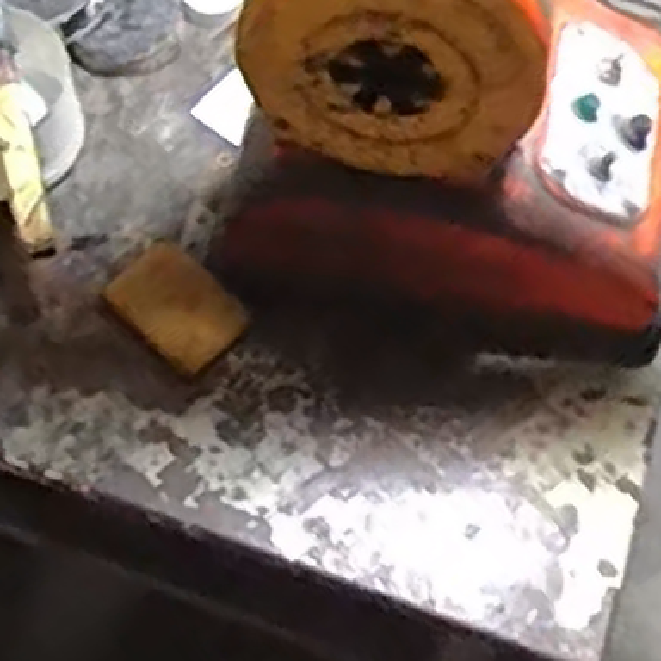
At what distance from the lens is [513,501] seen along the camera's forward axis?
0.589 metres

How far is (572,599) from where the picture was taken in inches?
22.43

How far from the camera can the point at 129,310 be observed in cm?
61.3

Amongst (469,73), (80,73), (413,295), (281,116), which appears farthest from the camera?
(80,73)

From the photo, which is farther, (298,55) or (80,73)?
(80,73)

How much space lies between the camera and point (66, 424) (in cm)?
59.7

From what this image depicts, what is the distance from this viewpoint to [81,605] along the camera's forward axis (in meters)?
0.866

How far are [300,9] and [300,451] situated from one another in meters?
0.227

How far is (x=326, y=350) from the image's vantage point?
2.075 feet

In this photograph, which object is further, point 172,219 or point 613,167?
point 172,219

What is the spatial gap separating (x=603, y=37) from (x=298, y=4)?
216 mm

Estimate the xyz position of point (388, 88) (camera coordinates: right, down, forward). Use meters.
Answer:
(0.025, -0.105, 0.506)

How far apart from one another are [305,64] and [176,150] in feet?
0.645

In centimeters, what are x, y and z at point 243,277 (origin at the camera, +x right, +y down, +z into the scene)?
(-4.5, -2.7, 60.8)

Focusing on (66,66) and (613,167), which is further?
(66,66)

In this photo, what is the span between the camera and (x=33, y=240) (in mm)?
583

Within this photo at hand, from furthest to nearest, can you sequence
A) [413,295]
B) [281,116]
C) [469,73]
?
[413,295]
[281,116]
[469,73]

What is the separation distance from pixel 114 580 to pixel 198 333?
1.011 ft

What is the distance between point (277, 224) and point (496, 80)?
144 mm

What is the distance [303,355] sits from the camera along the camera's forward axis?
0.637 meters

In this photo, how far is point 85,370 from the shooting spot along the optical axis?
609 millimetres

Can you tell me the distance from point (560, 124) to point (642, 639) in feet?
1.712

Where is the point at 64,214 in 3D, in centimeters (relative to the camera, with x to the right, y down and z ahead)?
(-14.9, -6.5, 65.2)
